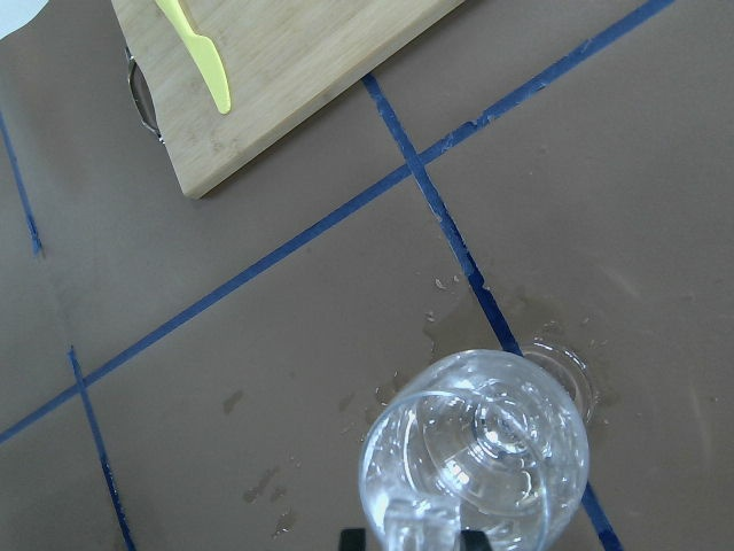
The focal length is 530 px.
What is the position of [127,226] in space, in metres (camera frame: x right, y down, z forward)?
(-0.233, -0.046, 0.514)

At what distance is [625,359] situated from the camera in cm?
32.4

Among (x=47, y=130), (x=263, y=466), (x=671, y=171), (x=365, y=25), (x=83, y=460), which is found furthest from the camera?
(x=47, y=130)

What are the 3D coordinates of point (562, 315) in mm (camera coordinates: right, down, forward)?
(125, 26, 340)

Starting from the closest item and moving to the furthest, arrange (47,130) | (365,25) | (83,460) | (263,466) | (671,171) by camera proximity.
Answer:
(671,171) → (365,25) → (263,466) → (83,460) → (47,130)

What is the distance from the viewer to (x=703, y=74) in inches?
12.30

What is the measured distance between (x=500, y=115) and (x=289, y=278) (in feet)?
0.67

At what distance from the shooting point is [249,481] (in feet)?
1.44

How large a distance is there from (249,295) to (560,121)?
27.4 cm

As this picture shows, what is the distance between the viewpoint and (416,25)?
1.247 ft

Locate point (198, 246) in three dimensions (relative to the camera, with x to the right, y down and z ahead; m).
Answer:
(-0.152, -0.025, 0.474)

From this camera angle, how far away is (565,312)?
34.0cm

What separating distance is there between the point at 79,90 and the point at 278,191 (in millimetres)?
283

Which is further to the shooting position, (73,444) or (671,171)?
(73,444)

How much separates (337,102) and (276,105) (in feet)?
0.16

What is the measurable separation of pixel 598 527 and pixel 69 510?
49.4 cm

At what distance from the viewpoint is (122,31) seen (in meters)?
0.53

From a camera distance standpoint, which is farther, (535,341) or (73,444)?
(73,444)

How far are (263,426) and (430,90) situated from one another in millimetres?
295

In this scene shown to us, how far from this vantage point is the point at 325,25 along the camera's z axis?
1.339 ft

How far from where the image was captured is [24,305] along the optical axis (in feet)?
1.89

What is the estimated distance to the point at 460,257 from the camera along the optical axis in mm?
371
